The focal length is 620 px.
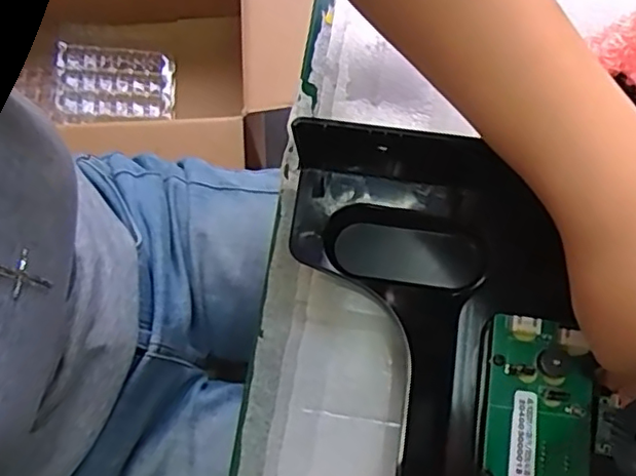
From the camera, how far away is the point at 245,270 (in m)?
0.532

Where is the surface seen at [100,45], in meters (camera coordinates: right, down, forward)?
(-0.422, -0.373, 1.204)

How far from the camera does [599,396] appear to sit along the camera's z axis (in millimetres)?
283

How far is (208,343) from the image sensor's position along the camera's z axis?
0.555 meters

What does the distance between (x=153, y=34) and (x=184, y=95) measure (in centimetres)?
13.5

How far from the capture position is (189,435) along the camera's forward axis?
49.8 centimetres

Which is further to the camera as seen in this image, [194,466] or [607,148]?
[194,466]

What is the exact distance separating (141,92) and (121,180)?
0.718m

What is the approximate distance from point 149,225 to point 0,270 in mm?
227

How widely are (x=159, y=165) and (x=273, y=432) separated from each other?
0.345 m

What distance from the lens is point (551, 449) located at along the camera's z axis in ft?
0.909

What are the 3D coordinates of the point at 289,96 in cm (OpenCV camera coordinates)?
(-4.2, -20.4, 89.6)

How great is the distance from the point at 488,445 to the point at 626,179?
135 millimetres

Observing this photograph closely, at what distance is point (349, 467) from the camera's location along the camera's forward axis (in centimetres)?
29.0

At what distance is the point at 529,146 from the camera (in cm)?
21.8

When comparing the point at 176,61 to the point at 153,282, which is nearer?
the point at 153,282

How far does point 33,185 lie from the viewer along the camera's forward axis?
1.016 ft

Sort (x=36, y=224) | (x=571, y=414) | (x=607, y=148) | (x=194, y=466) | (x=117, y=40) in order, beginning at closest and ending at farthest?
(x=607, y=148) < (x=571, y=414) < (x=36, y=224) < (x=194, y=466) < (x=117, y=40)

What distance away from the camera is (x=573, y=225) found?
0.220 meters

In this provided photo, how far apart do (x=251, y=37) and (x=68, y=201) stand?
0.623 meters

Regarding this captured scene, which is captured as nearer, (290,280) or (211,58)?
(290,280)

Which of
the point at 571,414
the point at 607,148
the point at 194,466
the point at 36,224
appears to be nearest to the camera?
the point at 607,148

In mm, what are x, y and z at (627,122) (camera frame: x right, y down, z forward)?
(105, -39, 210)
